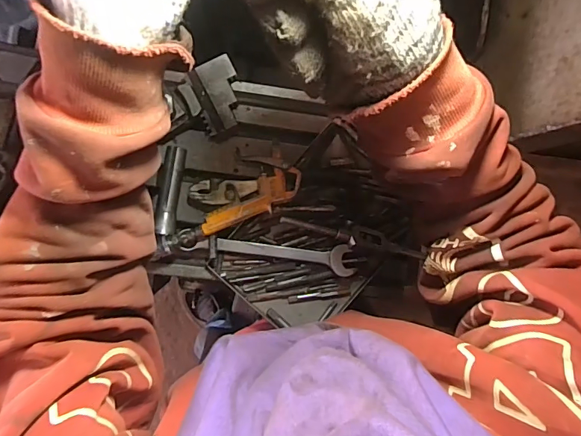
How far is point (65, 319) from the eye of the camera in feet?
0.914

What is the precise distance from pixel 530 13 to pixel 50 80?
100.1 centimetres

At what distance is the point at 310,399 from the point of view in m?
0.261

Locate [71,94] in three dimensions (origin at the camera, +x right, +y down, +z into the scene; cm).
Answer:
(-11.5, -6.5, 22.1)

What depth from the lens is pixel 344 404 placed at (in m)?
0.244

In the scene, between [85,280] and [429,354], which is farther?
[429,354]

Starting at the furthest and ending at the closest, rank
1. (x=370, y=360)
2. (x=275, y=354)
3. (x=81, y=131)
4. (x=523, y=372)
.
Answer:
(x=275, y=354) > (x=370, y=360) > (x=523, y=372) > (x=81, y=131)

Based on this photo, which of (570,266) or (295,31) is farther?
(570,266)

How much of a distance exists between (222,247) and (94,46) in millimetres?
318

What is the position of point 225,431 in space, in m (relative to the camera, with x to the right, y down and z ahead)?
(-0.039, 0.128, 0.253)

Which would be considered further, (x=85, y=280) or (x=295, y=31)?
(x=85, y=280)

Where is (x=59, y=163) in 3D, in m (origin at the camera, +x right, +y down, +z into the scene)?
(-0.128, -0.030, 0.234)

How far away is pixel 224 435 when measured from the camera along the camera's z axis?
9.81 inches

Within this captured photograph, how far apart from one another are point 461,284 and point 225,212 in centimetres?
26.0

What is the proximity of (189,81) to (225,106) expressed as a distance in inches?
2.06

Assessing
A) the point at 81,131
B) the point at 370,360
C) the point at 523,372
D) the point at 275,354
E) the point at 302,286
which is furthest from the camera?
the point at 302,286

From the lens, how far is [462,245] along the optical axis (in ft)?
1.088

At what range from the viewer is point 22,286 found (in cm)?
26.7

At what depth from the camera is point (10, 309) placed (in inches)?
10.57

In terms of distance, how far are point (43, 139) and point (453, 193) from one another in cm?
26.1

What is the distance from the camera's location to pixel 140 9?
203mm

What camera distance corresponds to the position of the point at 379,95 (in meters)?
0.261

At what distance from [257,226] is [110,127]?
295mm
